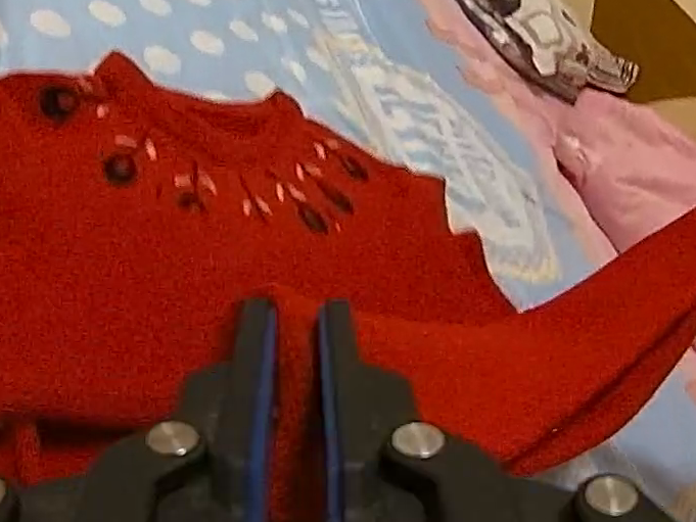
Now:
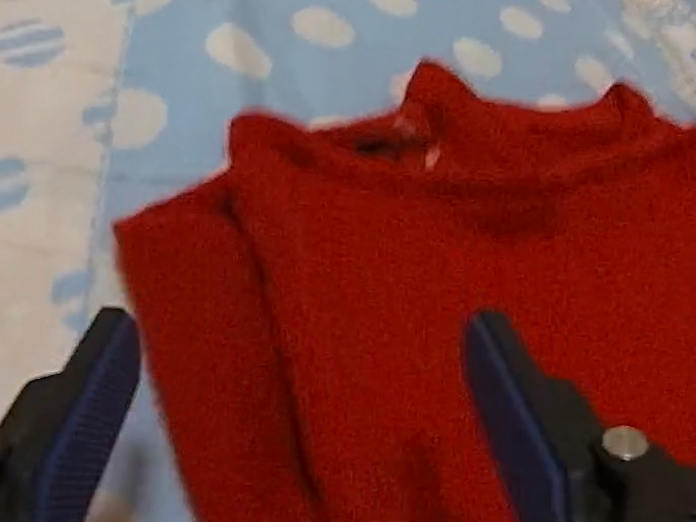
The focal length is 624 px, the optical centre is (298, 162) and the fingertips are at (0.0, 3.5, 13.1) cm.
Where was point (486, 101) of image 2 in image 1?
[157, 85]
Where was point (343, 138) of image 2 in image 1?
[40, 82]
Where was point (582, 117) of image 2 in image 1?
[235, 108]
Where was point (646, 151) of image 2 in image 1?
[288, 140]
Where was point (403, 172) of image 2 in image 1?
[80, 116]
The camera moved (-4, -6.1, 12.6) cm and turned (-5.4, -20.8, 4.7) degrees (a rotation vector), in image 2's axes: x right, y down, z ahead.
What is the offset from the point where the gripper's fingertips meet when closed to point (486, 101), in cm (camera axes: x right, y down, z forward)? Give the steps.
Match in image 1: (157, 85)
Lens distortion: too large to triangulate
Depth ≈ 27.5 cm
Right of the camera ≈ 8.6 cm
Down from the camera ≈ -2.8 cm
From the fingertips = (right, down, depth) − fingertips = (8.6, -2.8, 27.5) − (0.0, 3.5, 13.1) = (8.6, -6.3, 14.4) cm
Between the fingers? no
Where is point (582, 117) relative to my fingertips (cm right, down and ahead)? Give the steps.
Match in image 1: (235, 108)
Lens distortion: too large to triangulate
Depth ≈ 30.5 cm
Right of the camera ≈ 15.0 cm
Down from the camera ≈ -2.3 cm
From the fingertips = (right, down, depth) − fingertips = (15.0, -2.3, 30.5) − (0.0, 3.5, 13.1) = (15.0, -5.8, 17.4) cm
Between the fingers? no
